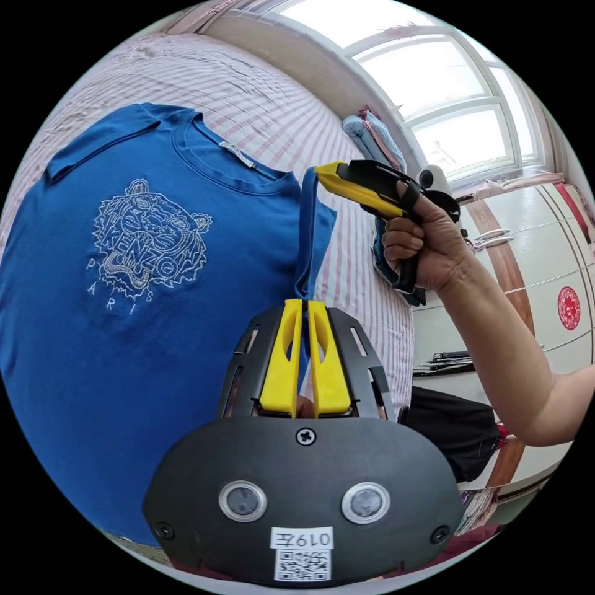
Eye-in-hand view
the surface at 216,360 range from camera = 32.9 centimetres
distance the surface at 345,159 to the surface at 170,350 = 168.6 centimetres
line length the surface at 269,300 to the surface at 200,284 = 17.7 centimetres
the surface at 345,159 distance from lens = 115.7 centimetres
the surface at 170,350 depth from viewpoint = 27.0 centimetres
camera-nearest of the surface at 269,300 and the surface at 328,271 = The surface at 269,300
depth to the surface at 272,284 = 46.1 centimetres
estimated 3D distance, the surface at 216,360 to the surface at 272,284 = 23.7 centimetres
